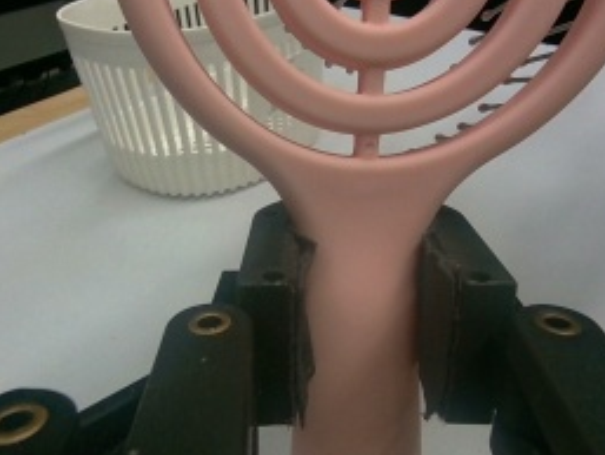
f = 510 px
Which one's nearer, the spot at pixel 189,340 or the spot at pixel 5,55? That would be the spot at pixel 189,340.
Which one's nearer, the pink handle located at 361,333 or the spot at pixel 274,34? That would be the pink handle located at 361,333.
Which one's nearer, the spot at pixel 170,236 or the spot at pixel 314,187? That would be the spot at pixel 314,187.
